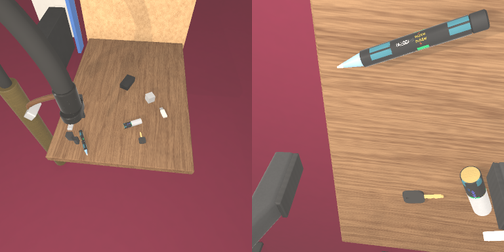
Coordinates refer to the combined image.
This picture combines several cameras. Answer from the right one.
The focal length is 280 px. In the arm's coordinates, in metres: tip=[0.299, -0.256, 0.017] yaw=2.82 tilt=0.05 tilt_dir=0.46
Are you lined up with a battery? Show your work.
Battery: pixel (475, 190)
Where the gripper would land: (403, 51)
Gap right in the picture ≈ 0.081 m
Gap up in the picture ≈ -0.141 m
Picture right, in the arm's axes = (cos(yaw), sin(yaw)) = (cos(2.82), sin(2.82)) = (-0.949, 0.316)
Picture up, in the arm's axes = (-sin(yaw), cos(yaw)) = (-0.316, -0.949)
Move = gap right × picture right + gap up × picture up = 0.081 × (-0.949, 0.316) + (-0.141) × (-0.316, -0.949) = (-0.032, 0.159) m
Goal = tip + move = (0.299, -0.256) + (-0.032, 0.159) = (0.267, -0.097) m
Distance to move = √((-0.032)² + 0.159²) = 0.162 m
Lined up (within 0.02 m)? 0.162 ≥ 0.02, so no
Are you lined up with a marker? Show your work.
Marker: pixel (420, 40)
Where the gripper would land: (403, 51)
Gap right in the picture ≈ 0.011 m
Gap up in the picture ≈ 0.015 m
Picture right, in the arm's axes = (cos(yaw), sin(yaw)) = (cos(2.82), sin(2.82)) = (-0.949, 0.316)
Picture up, in the arm's axes = (-sin(yaw), cos(yaw)) = (-0.316, -0.949)
Move = gap right × picture right + gap up × picture up = 0.011 × (-0.949, 0.316) + 0.015 × (-0.316, -0.949) = (-0.015, -0.011) m
Goal = tip + move = (0.299, -0.256) + (-0.015, -0.011) = (0.284, -0.267) m
Distance to move = √((-0.015)² + (-0.011)²) = 0.019 m
Lined up (within 0.02 m)? 0.019 < 0.02, so yes
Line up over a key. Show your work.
Key: pixel (417, 197)
Where the gripper would land: (403, 51)
Gap right in the picture ≈ 0.027 m
Gap up in the picture ≈ -0.196 m
Picture right, in the arm's axes = (cos(yaw), sin(yaw)) = (cos(2.82), sin(2.82)) = (-0.949, 0.316)
Picture up, in the arm's axes = (-sin(yaw), cos(yaw)) = (-0.316, -0.949)
Move = gap right × picture right + gap up × picture up = 0.027 × (-0.949, 0.316) + (-0.196) × (-0.316, -0.949) = (0.036, 0.195) m
Goal = tip + move = (0.299, -0.256) + (0.036, 0.195) = (0.335, -0.061) m
Distance to move = √(0.036² + 0.195²) = 0.198 m
Already lined up (within 0.02 m)? 0.198 ≥ 0.02, so no
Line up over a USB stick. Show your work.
USB stick: pixel (497, 235)
Where the gripper would land: (403, 51)
Gap right in the picture ≈ 0.143 m
Gap up in the picture ≈ -0.274 m
Picture right, in the arm's axes = (cos(yaw), sin(yaw)) = (cos(2.82), sin(2.82)) = (-0.949, 0.316)
Picture up, in the arm's axes = (-sin(yaw), cos(yaw)) = (-0.316, -0.949)
Move = gap right × picture right + gap up × picture up = 0.143 × (-0.949, 0.316) + (-0.274) × (-0.316, -0.949) = (-0.049, 0.305) m
Goal = tip + move = (0.299, -0.256) + (-0.049, 0.305) = (0.250, 0.049) m
Distance to move = √((-0.049)² + 0.305²) = 0.309 m
Already lined up (within 0.02 m)? 0.309 ≥ 0.02, so no
